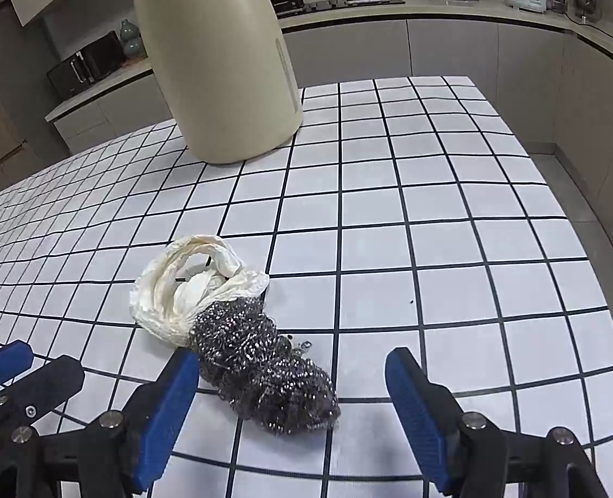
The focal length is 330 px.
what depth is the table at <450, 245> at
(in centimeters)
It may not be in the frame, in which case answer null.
19.4
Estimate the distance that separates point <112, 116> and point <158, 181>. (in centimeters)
169.9
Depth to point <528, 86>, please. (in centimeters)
122.8
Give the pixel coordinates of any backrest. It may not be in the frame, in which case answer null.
null
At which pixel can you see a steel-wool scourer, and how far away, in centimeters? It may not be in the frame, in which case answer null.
<271, 380>, 12.0 cm
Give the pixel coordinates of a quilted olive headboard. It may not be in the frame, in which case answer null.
null
